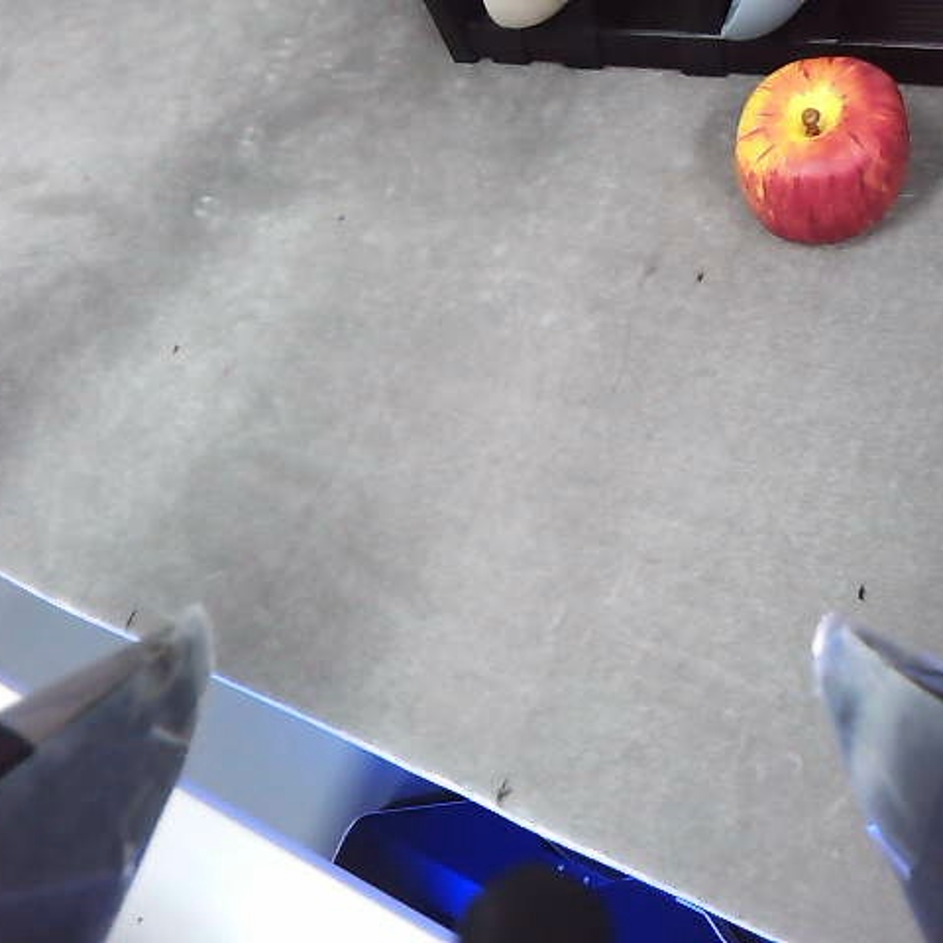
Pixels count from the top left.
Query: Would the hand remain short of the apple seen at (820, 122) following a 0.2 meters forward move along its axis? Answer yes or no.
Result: yes
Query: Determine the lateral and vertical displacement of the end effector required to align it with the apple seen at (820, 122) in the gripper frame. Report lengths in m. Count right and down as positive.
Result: (0.121, -0.073)
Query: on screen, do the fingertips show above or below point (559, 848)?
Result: above
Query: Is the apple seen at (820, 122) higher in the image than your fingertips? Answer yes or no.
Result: yes
